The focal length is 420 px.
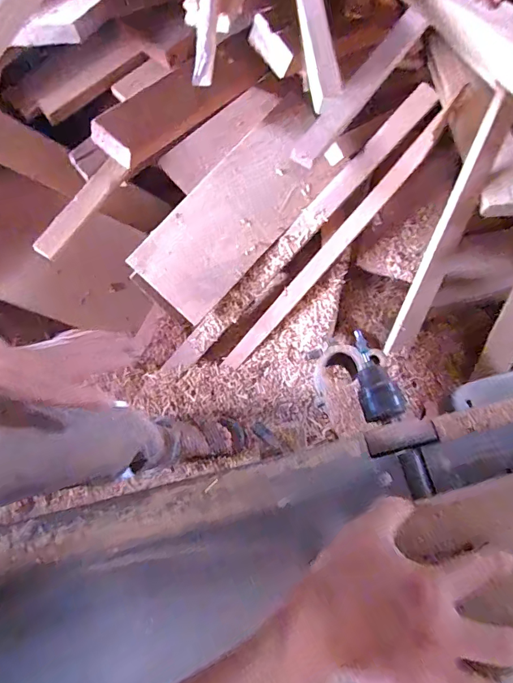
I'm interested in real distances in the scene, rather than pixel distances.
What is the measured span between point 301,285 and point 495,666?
31.63 inches

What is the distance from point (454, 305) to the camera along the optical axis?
1171 millimetres

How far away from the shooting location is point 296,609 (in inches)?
11.63

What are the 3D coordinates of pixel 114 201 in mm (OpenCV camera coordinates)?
(-355, -351, 1060)

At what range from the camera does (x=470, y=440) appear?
478 millimetres

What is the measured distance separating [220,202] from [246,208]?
0.198ft

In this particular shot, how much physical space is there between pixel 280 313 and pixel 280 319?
0.02 meters

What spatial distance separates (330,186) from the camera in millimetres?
971

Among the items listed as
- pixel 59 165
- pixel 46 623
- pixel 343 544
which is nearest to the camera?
pixel 343 544

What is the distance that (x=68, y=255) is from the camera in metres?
1.09

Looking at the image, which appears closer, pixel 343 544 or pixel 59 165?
pixel 343 544

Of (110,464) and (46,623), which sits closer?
(46,623)

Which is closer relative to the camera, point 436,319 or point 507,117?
point 507,117

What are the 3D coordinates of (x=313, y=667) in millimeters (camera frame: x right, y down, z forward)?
(37, 211, 275)

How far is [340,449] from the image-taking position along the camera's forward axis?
1.553ft

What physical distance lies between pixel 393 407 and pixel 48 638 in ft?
1.43

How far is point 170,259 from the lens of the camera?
0.95m

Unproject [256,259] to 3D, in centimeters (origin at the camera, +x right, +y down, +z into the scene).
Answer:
(0.0, -19.2, 98.5)

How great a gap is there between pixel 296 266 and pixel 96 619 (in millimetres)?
858

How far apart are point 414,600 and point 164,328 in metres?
0.95

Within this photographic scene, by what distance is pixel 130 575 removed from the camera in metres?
0.44

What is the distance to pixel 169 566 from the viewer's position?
0.45m

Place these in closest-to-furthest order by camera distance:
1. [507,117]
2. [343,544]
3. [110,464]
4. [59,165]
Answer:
1. [343,544]
2. [110,464]
3. [507,117]
4. [59,165]
